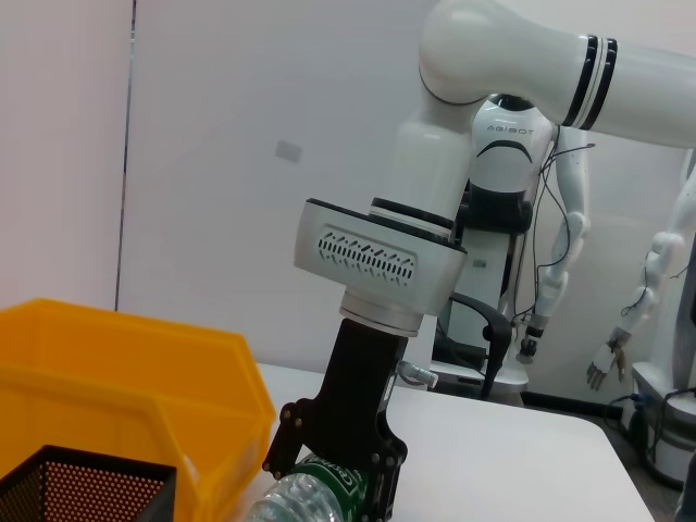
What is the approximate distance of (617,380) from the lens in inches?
111.31

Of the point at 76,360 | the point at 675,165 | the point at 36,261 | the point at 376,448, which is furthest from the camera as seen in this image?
the point at 675,165

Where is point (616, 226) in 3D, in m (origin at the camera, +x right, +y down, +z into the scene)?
(1.112, -0.150, 2.699)

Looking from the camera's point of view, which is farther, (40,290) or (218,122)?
(218,122)

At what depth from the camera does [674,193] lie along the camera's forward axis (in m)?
2.654

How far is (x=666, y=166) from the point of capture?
2.639 metres

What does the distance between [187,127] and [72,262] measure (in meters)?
0.203

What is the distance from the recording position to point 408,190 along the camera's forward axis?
16.89 inches

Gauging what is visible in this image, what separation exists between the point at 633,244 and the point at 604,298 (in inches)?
9.82

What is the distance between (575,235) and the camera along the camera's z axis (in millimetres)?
2230

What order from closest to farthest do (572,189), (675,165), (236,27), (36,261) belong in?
(36,261) < (236,27) < (572,189) < (675,165)

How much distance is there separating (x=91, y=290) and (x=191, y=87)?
0.865ft

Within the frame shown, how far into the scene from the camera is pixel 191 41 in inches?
30.14

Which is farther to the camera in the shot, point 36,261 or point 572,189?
point 572,189

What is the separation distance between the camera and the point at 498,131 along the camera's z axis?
2.277 m

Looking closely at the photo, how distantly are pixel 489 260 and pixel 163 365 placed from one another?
2.134 metres

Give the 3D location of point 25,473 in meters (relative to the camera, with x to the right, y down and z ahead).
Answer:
(-0.151, 0.101, 0.321)

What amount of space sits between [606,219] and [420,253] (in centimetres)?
252.4

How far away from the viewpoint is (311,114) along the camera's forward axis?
764mm

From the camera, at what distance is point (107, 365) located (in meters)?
0.536

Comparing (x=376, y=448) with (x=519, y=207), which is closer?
(x=376, y=448)

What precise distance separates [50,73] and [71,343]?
273 mm

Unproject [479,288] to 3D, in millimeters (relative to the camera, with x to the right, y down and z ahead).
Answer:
(536, 97, 2568)
